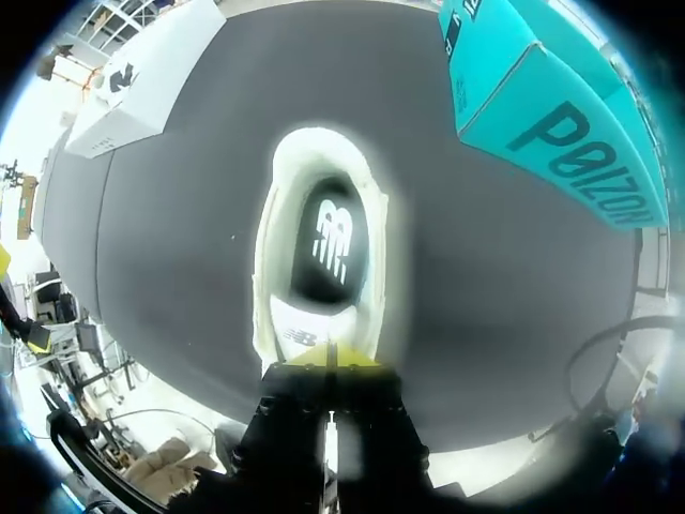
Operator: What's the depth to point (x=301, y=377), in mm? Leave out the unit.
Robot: 70
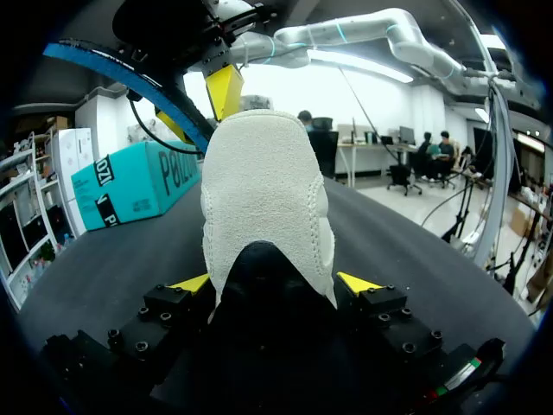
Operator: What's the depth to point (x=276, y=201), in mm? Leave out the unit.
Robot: 76
